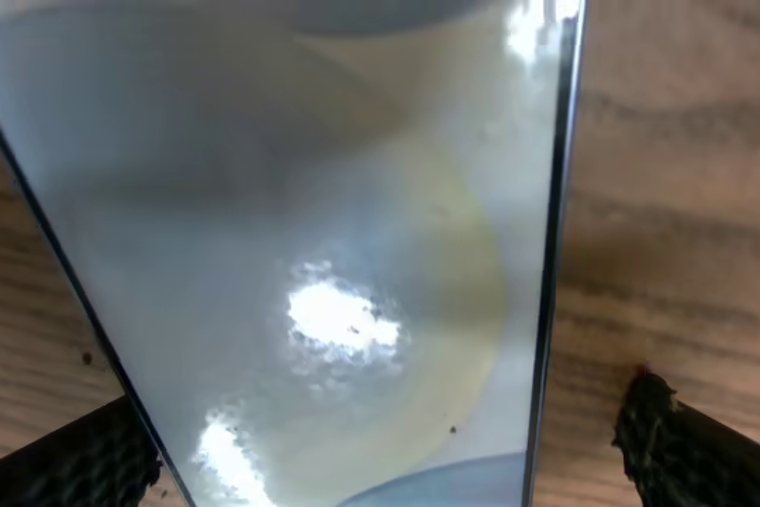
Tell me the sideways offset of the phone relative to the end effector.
Estimate: 12 mm left.
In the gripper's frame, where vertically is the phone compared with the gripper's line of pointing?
I'd say 55 mm up.
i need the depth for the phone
I'd estimate 68 mm.
